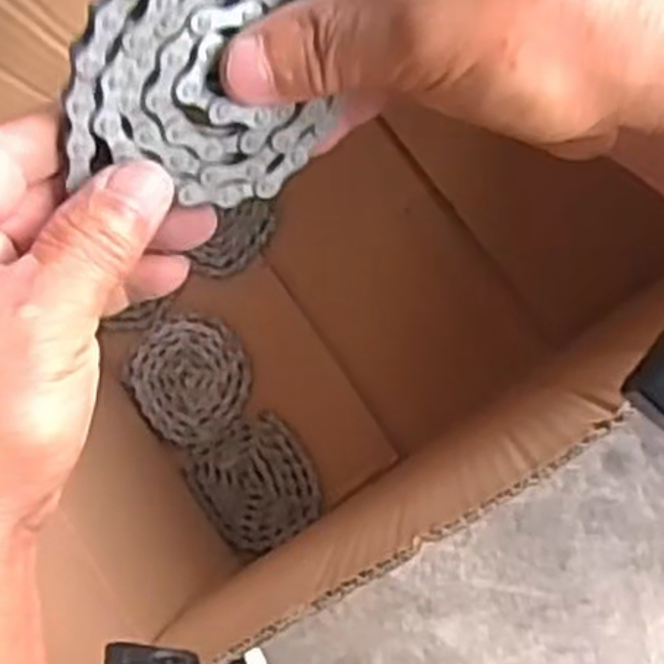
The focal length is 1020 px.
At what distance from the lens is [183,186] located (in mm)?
303

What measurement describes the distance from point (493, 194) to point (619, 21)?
51.5 cm

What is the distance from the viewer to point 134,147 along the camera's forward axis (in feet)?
0.943

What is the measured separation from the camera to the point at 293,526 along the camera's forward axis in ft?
2.511

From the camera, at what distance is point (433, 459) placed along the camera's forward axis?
76.6 cm

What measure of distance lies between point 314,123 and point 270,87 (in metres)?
0.033

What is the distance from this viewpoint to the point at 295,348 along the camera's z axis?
78.2cm

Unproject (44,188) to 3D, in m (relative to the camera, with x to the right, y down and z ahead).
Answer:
(-0.083, -0.042, 0.291)

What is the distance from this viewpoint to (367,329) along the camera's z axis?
0.785m

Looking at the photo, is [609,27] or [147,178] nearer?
[609,27]

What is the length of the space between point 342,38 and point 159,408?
54.8 centimetres

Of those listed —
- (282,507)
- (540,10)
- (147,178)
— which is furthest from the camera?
(282,507)

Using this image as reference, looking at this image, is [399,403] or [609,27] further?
[399,403]

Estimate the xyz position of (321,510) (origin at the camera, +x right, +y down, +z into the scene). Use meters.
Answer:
(-0.008, 0.134, 0.767)

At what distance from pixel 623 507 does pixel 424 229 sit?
9.90 inches

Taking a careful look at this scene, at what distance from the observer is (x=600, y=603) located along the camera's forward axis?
0.771m

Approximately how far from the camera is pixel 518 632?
77.7cm

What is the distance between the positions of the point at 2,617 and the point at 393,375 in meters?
0.536

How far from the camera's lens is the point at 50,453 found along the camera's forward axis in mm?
260

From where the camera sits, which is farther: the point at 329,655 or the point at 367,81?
the point at 329,655

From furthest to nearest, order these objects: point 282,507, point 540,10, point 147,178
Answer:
point 282,507 > point 147,178 > point 540,10

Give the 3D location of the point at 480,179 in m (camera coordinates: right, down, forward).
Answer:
(0.107, -0.112, 0.758)

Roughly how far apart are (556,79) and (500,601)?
594mm
